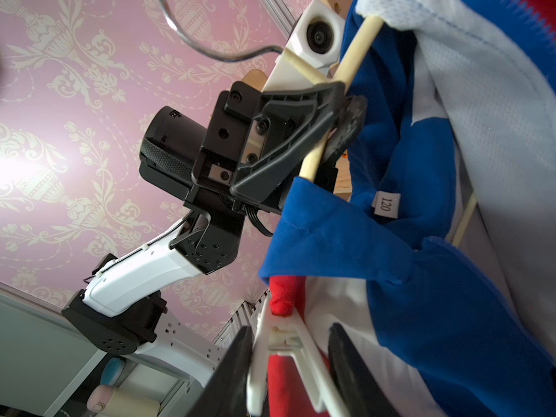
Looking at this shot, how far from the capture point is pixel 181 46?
0.636 metres

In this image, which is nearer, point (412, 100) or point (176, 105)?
point (412, 100)

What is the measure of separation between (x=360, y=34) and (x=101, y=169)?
2.414 ft

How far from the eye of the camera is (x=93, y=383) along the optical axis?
2.718 feet

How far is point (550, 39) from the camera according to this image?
0.077 meters

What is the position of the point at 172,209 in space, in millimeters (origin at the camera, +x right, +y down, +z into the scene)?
(-317, 3, 722)

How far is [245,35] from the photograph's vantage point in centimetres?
68.3

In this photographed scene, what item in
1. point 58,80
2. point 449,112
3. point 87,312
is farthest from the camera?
point 58,80

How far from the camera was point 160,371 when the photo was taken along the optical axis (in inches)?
33.82

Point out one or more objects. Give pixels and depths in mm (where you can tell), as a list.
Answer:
- blue-red-white jacket [440,295]
- white clothespin [284,341]: 91 mm
- cream hanger [314,158]

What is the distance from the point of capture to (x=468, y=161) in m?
0.126

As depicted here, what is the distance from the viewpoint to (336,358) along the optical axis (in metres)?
0.078

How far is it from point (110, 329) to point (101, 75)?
56.8cm

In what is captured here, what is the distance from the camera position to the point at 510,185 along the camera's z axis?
11.7cm

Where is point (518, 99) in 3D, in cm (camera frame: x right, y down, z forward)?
(10.3, -4.3, 9.5)

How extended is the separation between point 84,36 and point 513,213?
83.1 centimetres

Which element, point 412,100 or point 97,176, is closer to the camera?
point 412,100

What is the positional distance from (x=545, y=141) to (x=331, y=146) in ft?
0.306
